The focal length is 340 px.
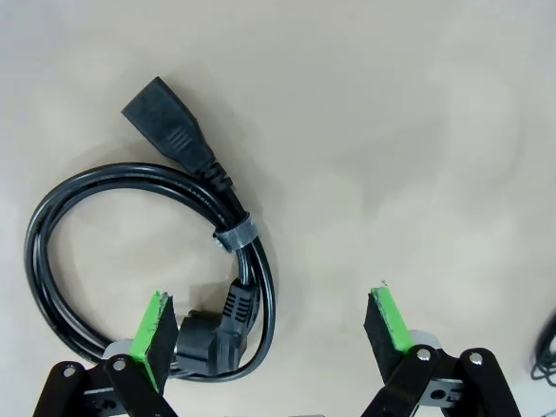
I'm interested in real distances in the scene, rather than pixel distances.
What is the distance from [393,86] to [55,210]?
186mm

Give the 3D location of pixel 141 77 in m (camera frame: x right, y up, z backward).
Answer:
(-0.064, 0.062, -0.145)

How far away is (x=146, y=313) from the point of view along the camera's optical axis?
4.66 inches

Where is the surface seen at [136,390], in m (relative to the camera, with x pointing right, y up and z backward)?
(-0.038, -0.050, -0.079)

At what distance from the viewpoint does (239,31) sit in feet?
0.465

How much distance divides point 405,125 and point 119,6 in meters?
0.153

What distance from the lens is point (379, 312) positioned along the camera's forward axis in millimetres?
120

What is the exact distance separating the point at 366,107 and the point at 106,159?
132 mm

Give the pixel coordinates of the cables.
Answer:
(172, 132)

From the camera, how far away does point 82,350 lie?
0.195 m

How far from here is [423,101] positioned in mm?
161

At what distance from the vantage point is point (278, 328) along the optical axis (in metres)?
0.210

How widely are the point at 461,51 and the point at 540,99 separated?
0.070 metres

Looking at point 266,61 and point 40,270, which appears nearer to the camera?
point 266,61

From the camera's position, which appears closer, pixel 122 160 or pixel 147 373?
pixel 147 373

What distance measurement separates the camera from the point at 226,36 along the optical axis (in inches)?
5.60

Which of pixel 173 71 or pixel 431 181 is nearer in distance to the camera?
pixel 173 71

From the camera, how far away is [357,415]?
10.39 inches
